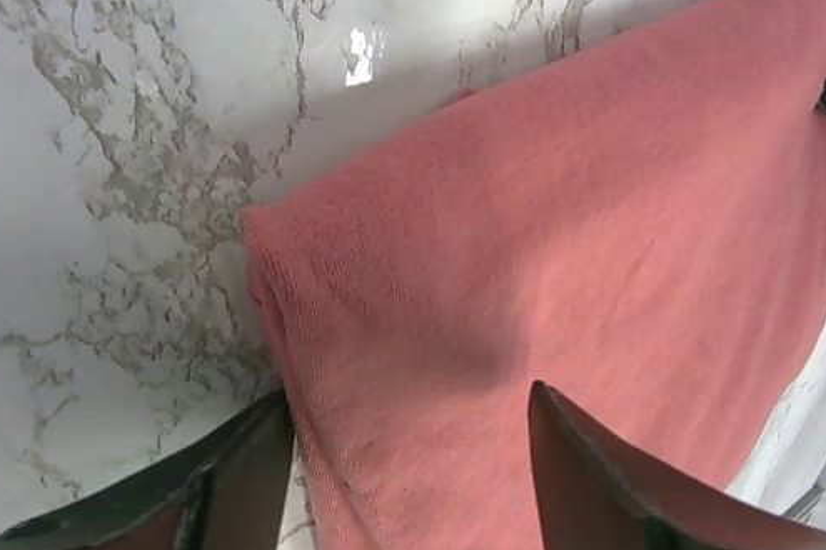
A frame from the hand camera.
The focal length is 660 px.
The distance from the fingertips to the cloth near <624, 227> is 68 mm.
